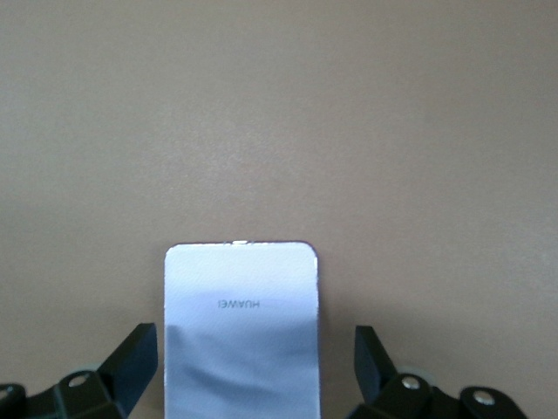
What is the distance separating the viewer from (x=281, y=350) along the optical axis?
0.165 metres

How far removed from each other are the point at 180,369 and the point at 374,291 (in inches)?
4.17

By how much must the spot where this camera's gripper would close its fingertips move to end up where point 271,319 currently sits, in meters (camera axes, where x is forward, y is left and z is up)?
(0.002, -0.006, 0.006)

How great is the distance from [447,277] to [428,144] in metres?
0.074

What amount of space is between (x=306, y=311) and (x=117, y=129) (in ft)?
0.474

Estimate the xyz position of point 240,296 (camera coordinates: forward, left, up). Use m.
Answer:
(0.168, 0.020, -0.042)

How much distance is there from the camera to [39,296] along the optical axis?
0.595 ft

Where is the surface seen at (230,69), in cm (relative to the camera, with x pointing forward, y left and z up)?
(19.4, 2.9, 8.1)

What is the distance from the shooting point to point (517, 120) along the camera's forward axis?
18.9 centimetres

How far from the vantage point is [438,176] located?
186 millimetres

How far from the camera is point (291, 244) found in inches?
6.72

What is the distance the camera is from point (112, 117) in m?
0.191

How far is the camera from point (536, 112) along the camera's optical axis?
18.9 centimetres

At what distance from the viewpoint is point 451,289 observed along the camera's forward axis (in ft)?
0.590

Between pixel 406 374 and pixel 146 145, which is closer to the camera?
pixel 406 374

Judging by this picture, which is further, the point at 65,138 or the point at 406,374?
the point at 65,138

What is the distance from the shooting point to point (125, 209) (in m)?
0.186

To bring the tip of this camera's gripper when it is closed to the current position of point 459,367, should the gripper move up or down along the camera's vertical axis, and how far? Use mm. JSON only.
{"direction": "down", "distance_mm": 23}

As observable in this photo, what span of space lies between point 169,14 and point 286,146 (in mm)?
106

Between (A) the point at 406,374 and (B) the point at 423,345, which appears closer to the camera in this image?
(A) the point at 406,374

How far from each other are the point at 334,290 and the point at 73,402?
0.402 feet

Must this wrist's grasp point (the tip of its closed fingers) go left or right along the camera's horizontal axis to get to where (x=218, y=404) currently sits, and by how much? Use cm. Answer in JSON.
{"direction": "left", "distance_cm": 2.0}

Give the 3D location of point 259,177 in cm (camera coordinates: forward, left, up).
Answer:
(18.7, 1.2, 1.8)

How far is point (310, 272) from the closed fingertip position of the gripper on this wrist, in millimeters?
39

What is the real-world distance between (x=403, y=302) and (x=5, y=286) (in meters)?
0.215
